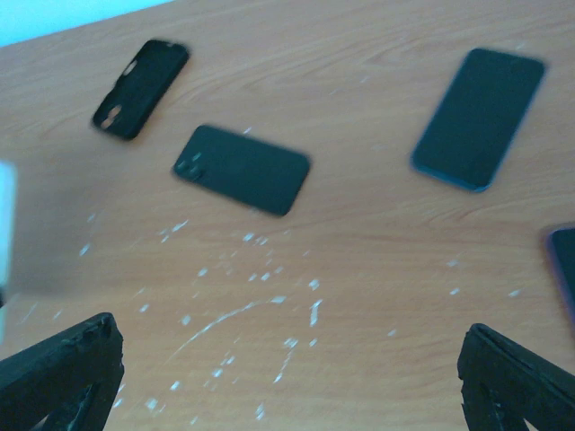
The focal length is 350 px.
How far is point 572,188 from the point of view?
287 millimetres

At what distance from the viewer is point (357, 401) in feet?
0.879

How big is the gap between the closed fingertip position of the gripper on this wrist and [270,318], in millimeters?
221

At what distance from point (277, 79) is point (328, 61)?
62mm

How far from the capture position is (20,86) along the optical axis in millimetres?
529

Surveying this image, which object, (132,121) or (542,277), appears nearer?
(542,277)

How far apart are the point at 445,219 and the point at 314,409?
7.50 inches

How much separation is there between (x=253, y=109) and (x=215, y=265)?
181mm

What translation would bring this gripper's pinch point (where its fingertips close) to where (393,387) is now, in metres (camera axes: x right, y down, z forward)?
(0.080, 0.100, 0.170)

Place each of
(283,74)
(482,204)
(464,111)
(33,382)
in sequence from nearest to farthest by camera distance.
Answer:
1. (33,382)
2. (482,204)
3. (464,111)
4. (283,74)

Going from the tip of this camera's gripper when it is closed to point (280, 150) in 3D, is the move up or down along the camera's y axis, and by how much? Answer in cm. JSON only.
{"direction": "up", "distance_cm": 9.8}

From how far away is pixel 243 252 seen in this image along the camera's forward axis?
337mm

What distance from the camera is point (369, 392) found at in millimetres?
268

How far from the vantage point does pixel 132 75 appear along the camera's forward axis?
46.1 centimetres

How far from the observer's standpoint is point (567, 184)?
11.36 inches

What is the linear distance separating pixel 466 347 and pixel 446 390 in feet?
0.662

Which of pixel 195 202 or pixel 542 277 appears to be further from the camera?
pixel 195 202

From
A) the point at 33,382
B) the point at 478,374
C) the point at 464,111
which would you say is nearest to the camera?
the point at 33,382

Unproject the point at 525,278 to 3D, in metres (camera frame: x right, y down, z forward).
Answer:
(0.185, 0.051, 0.271)

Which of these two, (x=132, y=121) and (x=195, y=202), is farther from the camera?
(x=132, y=121)

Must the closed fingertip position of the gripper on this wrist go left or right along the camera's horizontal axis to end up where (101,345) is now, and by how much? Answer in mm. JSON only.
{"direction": "left", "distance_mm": 47}

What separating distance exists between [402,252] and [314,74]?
0.225 m

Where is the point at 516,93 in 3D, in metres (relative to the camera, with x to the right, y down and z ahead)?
(0.213, -0.112, 0.323)

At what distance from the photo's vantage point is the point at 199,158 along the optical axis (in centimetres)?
38.5

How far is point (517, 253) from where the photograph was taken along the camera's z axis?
0.279 m

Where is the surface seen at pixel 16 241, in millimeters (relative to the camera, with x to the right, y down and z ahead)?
(-323, 34, 414)

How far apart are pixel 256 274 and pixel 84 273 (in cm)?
19.6
